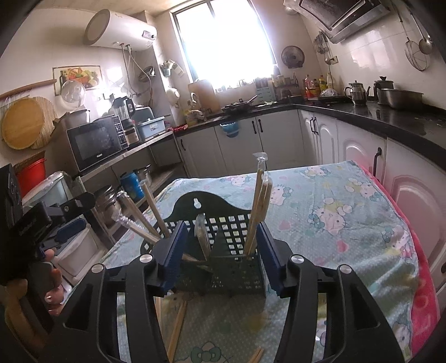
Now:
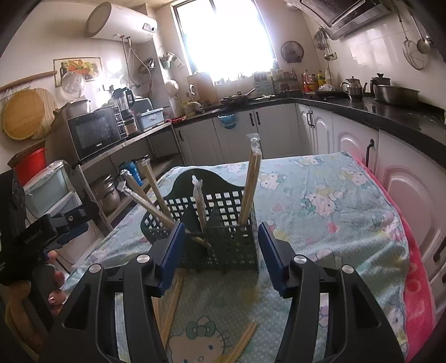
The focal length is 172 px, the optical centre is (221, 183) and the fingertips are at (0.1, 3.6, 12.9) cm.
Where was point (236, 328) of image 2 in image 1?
[242, 354]
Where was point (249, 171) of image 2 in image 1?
[257, 198]
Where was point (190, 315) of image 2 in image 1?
[194, 341]
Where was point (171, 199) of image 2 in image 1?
[171, 221]
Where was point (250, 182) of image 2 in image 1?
[259, 211]
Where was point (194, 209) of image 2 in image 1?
[197, 237]
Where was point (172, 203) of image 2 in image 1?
[174, 225]
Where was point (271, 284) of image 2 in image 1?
[278, 308]
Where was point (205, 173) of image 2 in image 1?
[208, 195]
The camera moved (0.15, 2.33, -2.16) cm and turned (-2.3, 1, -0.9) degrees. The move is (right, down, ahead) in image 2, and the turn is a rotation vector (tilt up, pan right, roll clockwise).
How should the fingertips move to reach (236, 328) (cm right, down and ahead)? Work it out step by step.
Same point in image 1: (242, 354)
Lens distortion: too large to triangulate
Depth ≈ 16.9 cm
Right of the camera ≈ 2.0 cm
Down from the camera ≈ 19.4 cm
From the fingertips = (right, down, depth) − fingertips = (2.0, 19.4, 16.9) − (0.1, 3.6, 12.9) = (1.9, 15.8, 4.0) cm
Would closing now pinch that exact spot? no
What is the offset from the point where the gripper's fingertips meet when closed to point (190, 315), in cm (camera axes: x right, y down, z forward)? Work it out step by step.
Same point in image 1: (194, 341)
Lens distortion: too large to triangulate
Depth ≈ 19.8 cm
Right of the camera ≈ -4.7 cm
Down from the camera ≈ 19.8 cm
From the fingertips = (right, down, depth) − fingertips = (-4.7, 19.8, 19.8) − (0.1, 3.6, 12.9) = (-4.8, 16.2, 6.9) cm
Would closing now pinch that exact spot? no
